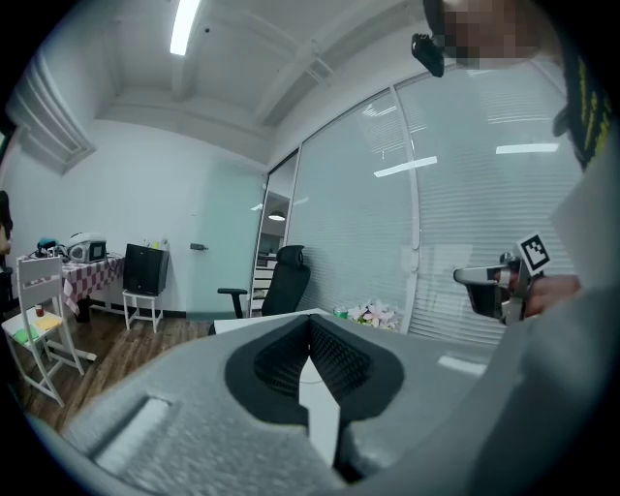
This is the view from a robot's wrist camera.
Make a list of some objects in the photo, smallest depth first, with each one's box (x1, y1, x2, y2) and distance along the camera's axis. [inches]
white flower bouquet: [348, 300, 402, 331], 16.5 in
black office chair: [218, 245, 311, 319], 41.0 in

